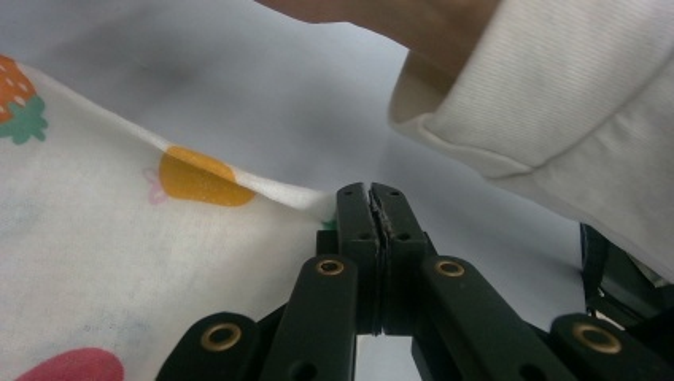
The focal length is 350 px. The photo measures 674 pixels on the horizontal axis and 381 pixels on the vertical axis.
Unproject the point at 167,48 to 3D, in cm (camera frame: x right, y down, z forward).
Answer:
(-7.6, -6.4, 15.5)

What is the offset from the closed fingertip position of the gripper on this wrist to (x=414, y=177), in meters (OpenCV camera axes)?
(0.031, -0.013, 0.071)

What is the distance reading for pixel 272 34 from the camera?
0.618 ft

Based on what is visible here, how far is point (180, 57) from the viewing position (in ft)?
0.511

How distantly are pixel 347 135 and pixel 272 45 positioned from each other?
2.54 inches

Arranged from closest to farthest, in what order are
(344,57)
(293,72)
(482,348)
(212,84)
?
(482,348) → (212,84) → (293,72) → (344,57)

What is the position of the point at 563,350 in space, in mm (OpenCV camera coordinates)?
(37, 26, 55)

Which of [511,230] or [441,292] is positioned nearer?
[441,292]

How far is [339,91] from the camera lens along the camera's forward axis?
0.190m

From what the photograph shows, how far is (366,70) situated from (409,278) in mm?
158

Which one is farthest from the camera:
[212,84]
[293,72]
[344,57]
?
[344,57]

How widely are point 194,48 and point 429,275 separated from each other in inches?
5.97

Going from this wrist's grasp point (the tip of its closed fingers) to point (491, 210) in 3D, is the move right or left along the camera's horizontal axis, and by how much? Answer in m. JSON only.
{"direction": "right", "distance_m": 0.079}

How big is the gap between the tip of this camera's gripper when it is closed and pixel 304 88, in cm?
9.4

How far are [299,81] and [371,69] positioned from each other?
54mm

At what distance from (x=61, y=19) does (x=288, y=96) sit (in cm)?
9.7

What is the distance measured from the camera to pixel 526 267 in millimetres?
188

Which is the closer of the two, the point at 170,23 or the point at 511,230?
the point at 170,23

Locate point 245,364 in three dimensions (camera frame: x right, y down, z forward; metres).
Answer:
(-0.013, 0.026, 0.050)

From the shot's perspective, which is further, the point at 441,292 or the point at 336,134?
the point at 336,134

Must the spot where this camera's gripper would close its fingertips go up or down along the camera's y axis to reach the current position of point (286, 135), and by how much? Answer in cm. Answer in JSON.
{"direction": "up", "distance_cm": 3.2}

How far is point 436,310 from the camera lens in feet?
0.212

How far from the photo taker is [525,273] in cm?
18.6

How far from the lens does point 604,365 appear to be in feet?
0.164

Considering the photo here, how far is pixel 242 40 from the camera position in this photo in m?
0.177

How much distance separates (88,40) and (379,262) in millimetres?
149

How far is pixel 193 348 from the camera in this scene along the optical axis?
5.3 cm
